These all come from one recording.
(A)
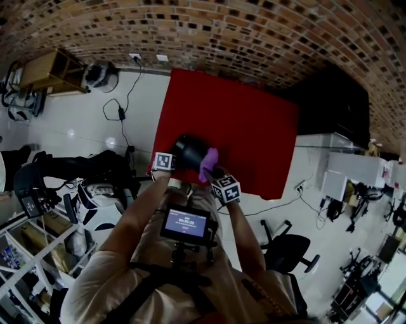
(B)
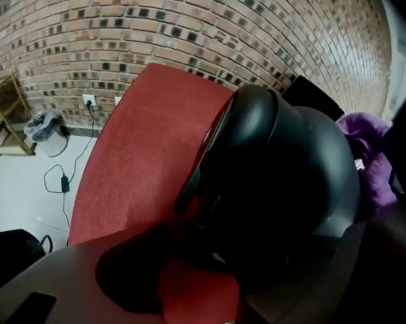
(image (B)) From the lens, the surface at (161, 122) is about 0.161 meters away.
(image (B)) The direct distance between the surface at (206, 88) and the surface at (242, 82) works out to 0.483 meters.
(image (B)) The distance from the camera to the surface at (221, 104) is 0.291 meters.
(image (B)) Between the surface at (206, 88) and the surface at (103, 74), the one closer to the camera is the surface at (206, 88).
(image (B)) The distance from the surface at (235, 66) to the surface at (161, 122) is 0.663 meters.
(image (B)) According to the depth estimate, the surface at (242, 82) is 0.623 meters from the camera.
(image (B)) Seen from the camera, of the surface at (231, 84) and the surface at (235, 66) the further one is the surface at (231, 84).
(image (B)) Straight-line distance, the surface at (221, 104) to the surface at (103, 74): 0.697 meters.
